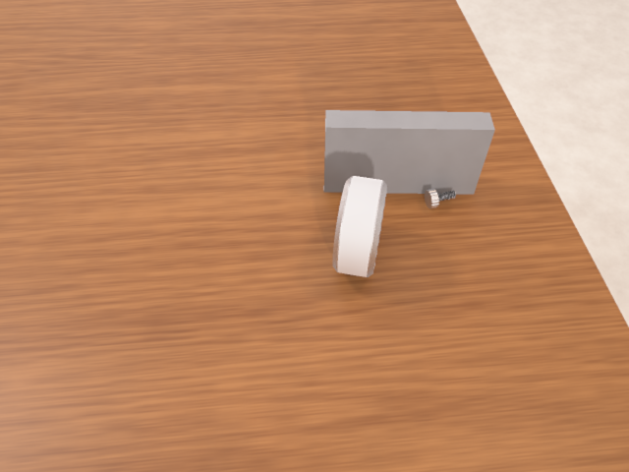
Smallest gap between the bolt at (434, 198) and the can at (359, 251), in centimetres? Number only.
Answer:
6
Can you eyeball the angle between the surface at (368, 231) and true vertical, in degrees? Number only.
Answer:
45
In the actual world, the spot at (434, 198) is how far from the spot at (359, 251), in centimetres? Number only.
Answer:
14
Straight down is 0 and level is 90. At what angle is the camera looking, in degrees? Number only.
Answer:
40
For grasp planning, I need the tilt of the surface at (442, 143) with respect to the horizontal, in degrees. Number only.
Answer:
90
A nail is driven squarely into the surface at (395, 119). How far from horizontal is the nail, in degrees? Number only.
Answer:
90
